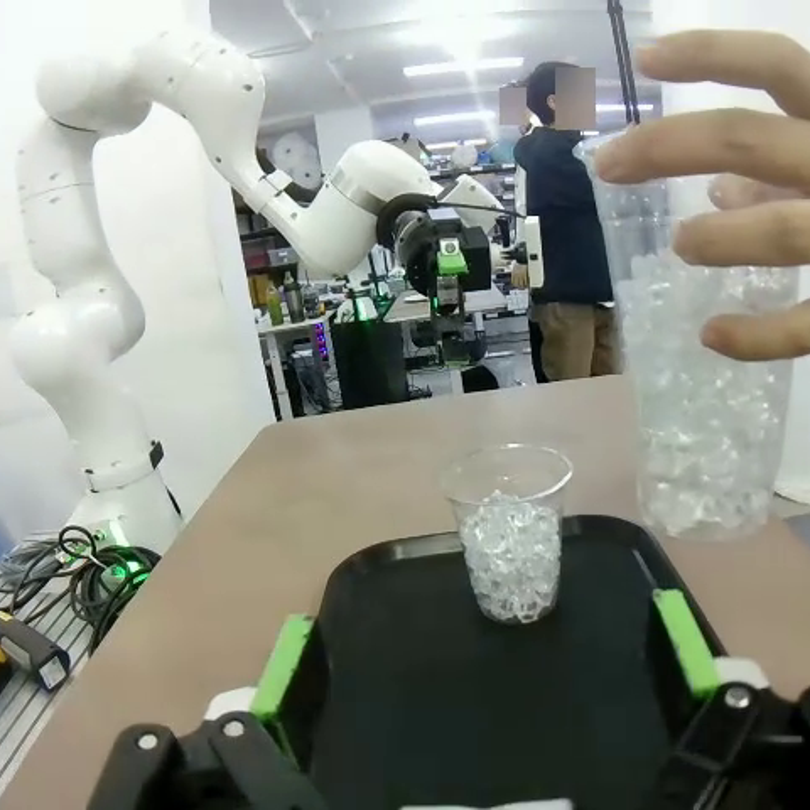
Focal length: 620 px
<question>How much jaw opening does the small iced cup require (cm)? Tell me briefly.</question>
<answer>It's about 6.7 centimetres across.</answer>
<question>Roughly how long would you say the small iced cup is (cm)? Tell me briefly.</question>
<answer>That's around 12.2 centimetres.</answer>
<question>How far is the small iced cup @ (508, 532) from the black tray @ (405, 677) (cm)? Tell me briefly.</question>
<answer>roughly 11.2 centimetres</answer>
